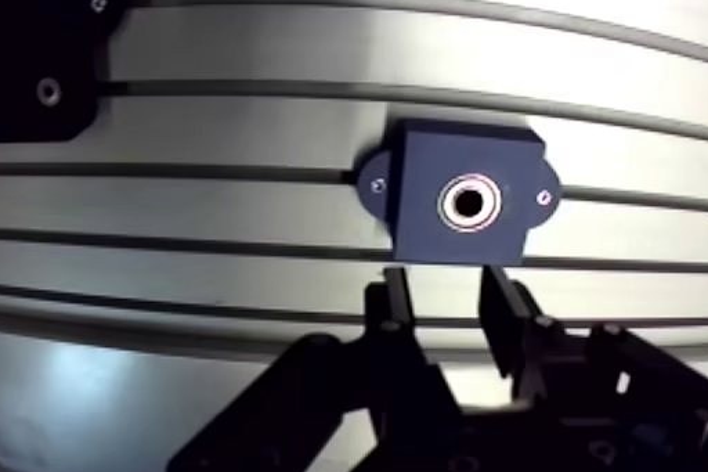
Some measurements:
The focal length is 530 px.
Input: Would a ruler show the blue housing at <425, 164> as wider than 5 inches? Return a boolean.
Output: False
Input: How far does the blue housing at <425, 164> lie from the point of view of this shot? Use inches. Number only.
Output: 10.6
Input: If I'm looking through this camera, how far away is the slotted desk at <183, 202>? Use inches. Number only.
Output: 12.1
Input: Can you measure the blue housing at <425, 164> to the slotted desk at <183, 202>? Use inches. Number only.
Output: 5.7
